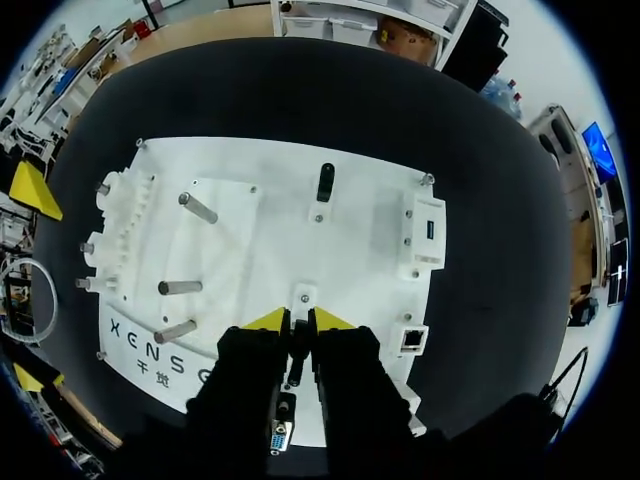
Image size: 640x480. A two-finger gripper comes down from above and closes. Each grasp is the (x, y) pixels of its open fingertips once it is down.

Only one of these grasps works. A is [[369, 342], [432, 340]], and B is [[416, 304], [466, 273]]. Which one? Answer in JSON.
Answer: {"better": "A", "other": "misses"}

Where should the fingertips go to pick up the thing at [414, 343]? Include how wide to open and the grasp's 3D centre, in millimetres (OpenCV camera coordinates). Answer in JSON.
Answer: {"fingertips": [[376, 338], [429, 335]], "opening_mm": 43, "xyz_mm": [67, 72, 125]}

